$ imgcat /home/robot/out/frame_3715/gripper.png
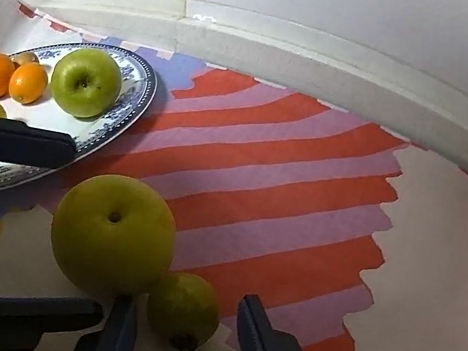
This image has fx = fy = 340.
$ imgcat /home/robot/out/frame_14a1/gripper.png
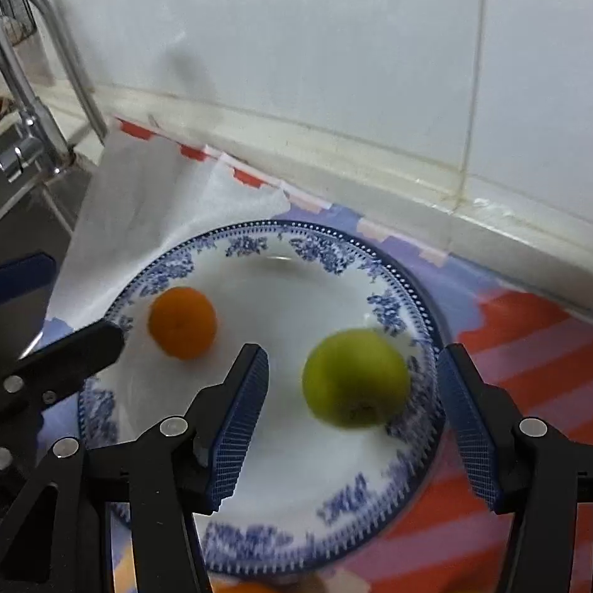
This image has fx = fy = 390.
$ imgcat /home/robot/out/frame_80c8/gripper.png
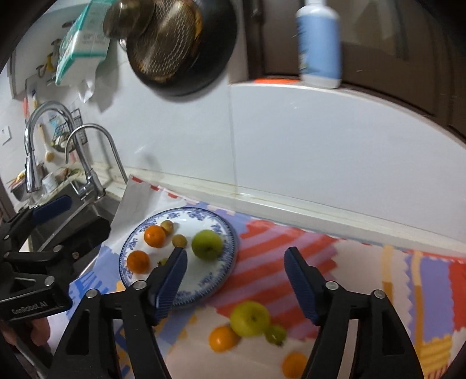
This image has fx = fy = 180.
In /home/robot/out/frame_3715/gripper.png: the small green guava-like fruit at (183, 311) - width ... 2.7 cm
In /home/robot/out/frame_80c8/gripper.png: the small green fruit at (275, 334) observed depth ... 16.6 cm
